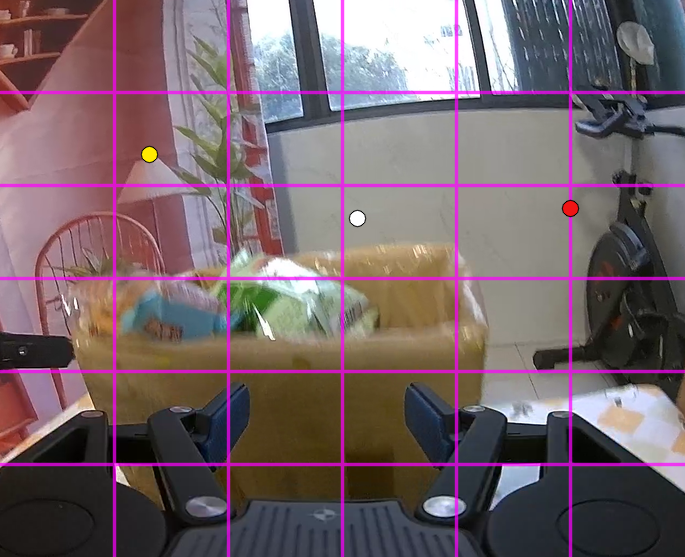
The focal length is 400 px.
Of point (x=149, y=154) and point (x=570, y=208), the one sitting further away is point (x=570, y=208).
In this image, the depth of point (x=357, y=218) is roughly 162.7 cm.
